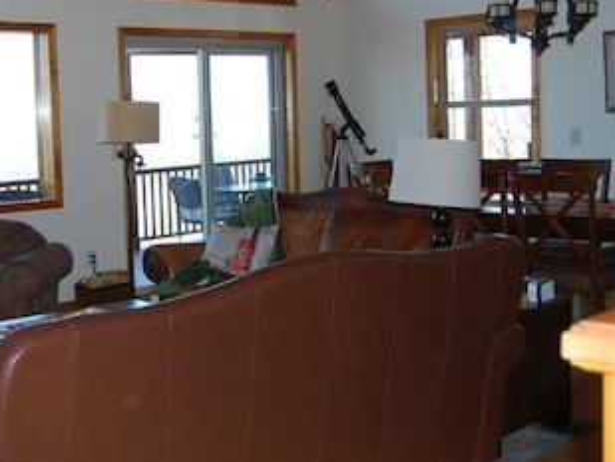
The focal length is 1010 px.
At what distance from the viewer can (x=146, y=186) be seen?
8.17 metres

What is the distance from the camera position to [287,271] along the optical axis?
8.51 ft

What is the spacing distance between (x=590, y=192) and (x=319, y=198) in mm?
1398

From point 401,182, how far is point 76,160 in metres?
3.72

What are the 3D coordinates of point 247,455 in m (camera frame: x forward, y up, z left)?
(2.65, -0.58, 0.16)

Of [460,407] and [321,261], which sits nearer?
[321,261]

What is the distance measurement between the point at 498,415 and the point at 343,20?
597 cm

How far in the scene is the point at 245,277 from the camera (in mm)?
2517

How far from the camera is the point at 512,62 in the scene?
8299mm

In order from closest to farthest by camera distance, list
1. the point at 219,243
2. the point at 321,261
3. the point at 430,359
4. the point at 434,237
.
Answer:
the point at 321,261 → the point at 430,359 → the point at 434,237 → the point at 219,243

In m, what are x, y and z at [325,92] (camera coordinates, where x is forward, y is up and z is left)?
(9.03, 1.23, -0.16)

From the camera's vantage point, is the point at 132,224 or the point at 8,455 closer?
the point at 8,455

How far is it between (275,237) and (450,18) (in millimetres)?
3830

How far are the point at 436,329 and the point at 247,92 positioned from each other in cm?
565

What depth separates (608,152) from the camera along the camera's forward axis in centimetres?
773

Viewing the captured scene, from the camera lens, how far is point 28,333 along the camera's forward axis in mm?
2111

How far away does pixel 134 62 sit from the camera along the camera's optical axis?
7729 mm

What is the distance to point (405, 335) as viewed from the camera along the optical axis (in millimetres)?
3078

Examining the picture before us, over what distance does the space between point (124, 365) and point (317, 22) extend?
708 cm

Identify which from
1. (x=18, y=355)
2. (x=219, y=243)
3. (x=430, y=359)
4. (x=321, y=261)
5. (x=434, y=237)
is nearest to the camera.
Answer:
(x=18, y=355)

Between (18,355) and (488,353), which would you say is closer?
(18,355)

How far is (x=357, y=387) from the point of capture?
116 inches

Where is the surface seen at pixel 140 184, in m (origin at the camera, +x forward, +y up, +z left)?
(8.12, 0.38, 1.35)
